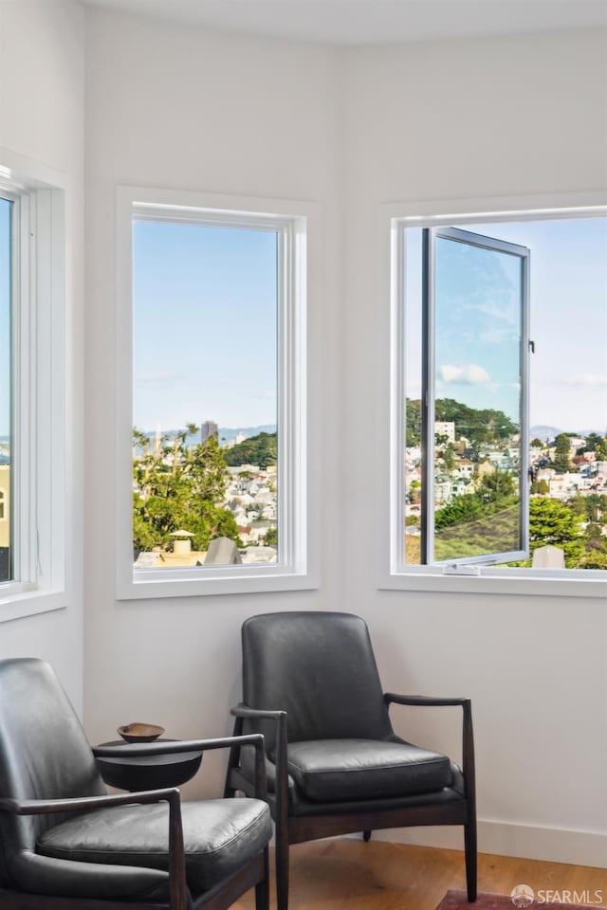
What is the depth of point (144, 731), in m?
3.17
